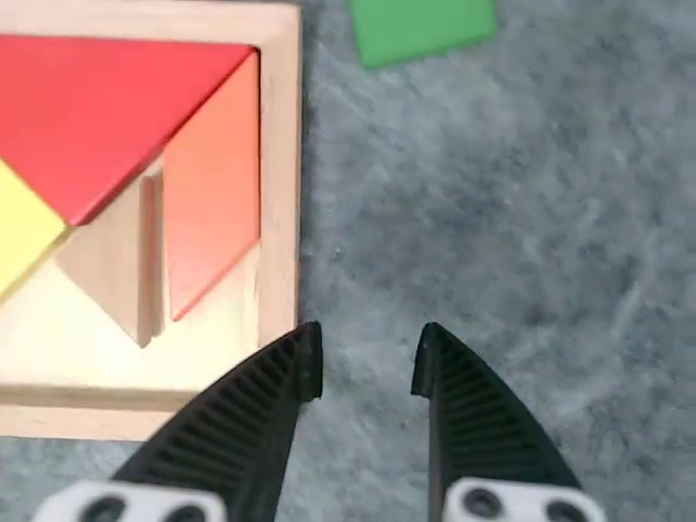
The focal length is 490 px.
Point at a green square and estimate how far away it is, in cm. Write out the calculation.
Location: (395, 29)
Endpoints: (356, 34), (493, 34)
Span in the image = 493 - 356 = 137 px
Physical span ≈ 3.6 cm
Distance = focal length · physical span / span in the image = 490 · 3.6 / 137 = 12.9 cm
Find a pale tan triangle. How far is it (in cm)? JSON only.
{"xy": [110, 256], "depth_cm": 13.9}
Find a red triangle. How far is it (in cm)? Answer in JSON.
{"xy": [92, 108], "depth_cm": 13.1}
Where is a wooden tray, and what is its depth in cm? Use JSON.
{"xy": [78, 380], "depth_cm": 15.1}
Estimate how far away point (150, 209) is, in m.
0.139
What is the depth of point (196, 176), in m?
0.134
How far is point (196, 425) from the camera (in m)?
0.090
